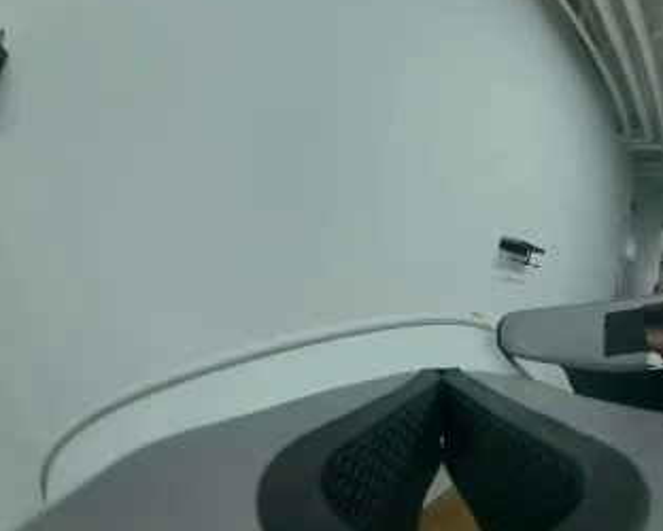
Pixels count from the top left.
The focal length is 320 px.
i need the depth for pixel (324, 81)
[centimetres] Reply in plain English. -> In camera coordinates, pixel (324, 81) has a depth of 72.2 cm.
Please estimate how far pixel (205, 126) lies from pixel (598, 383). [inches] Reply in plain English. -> The actual distance between pixel (205, 126) and pixel (598, 383) is close to 28.4 in.
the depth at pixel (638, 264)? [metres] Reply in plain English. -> Pixel (638, 264) has a depth from the camera of 2.990 m.
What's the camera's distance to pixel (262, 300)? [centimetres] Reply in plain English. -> The estimated depth of pixel (262, 300) from the camera is 75.7 cm.
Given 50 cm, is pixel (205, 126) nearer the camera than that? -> no
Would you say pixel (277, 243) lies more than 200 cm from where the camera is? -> no
